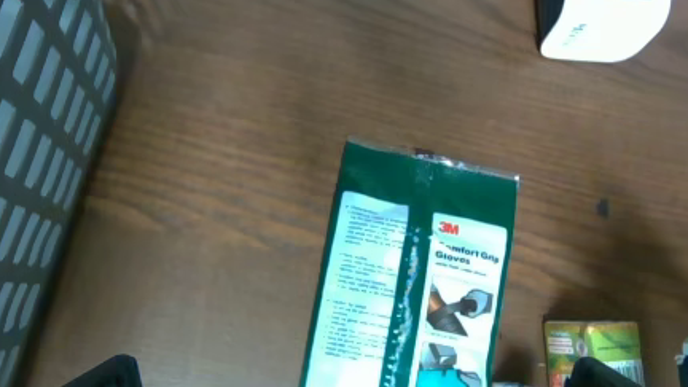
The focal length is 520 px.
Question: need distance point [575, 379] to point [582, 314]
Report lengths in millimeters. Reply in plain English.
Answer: The real-world distance between point [575, 379] and point [582, 314] is approximately 343 mm.

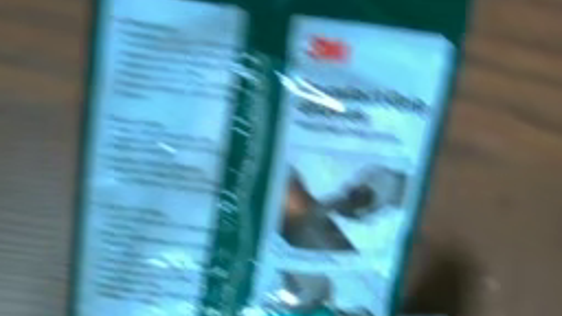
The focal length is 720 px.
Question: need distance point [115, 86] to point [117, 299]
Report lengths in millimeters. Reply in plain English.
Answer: The real-world distance between point [115, 86] and point [117, 299] is approximately 83 mm.

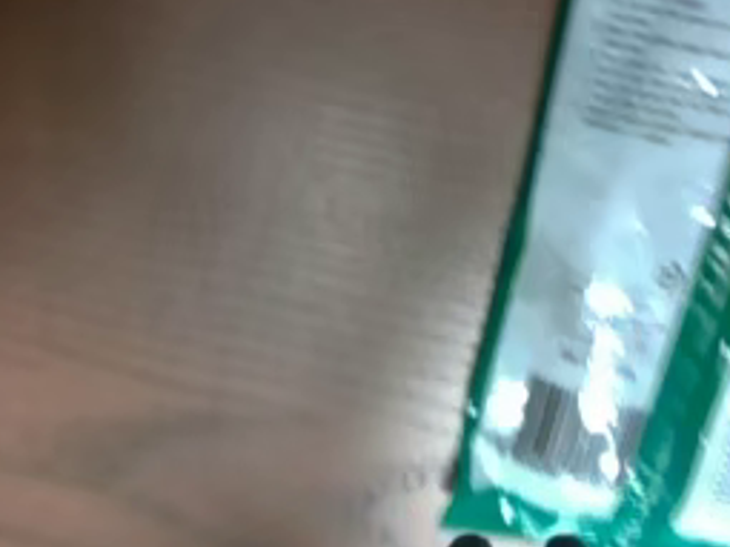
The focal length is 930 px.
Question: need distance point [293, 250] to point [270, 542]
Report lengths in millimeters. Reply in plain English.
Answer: The real-world distance between point [293, 250] and point [270, 542] is approximately 115 mm.

